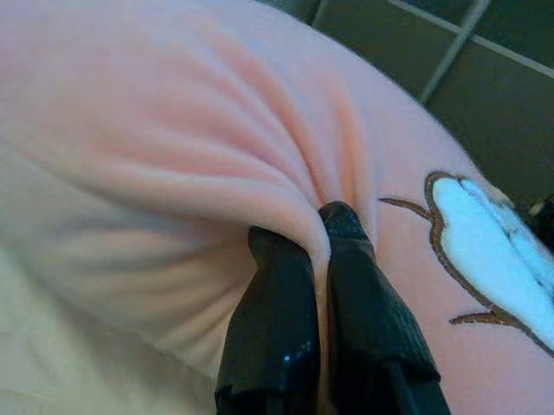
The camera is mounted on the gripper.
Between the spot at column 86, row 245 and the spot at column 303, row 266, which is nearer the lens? spot at column 303, row 266
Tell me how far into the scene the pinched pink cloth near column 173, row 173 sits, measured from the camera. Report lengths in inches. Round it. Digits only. 4
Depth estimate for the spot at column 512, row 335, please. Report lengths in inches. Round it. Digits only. 4
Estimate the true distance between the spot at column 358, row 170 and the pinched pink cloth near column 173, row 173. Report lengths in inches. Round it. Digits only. 2
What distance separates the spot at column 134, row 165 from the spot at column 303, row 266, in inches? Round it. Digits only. 2
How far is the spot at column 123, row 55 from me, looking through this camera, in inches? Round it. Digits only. 4
